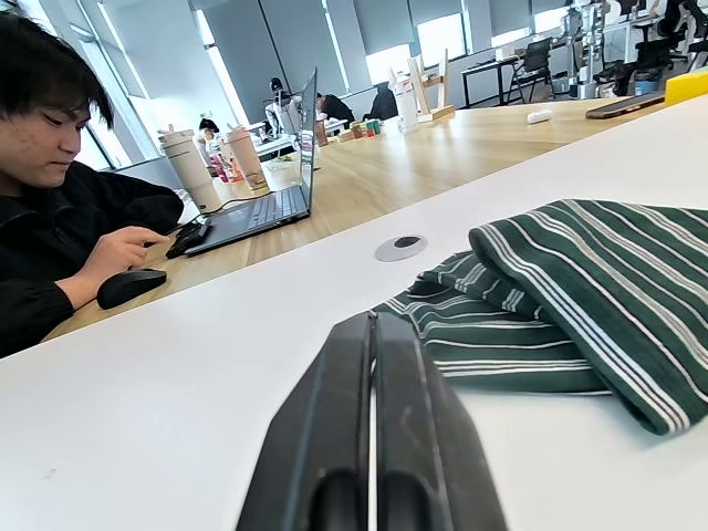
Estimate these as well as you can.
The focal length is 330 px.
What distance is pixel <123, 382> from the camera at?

Approximately 30 cm.

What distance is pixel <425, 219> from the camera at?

Approximately 41 cm.

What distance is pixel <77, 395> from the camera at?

Approximately 30 cm.

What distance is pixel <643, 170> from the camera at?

Approximately 36 cm.

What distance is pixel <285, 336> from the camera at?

Approximately 29 cm.

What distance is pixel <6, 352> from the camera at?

Approximately 44 cm.

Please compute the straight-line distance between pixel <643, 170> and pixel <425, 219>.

Approximately 23 cm.

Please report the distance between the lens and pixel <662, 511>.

Approximately 12 cm.

